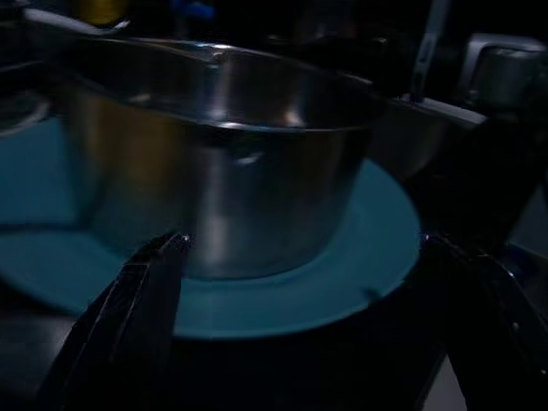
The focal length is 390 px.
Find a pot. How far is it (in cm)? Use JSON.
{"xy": [230, 146], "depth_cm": 13.6}
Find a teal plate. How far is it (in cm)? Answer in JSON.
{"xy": [54, 263], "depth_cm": 14.6}
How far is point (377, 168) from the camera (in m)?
0.269
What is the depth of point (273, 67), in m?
0.250
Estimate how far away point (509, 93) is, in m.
0.311
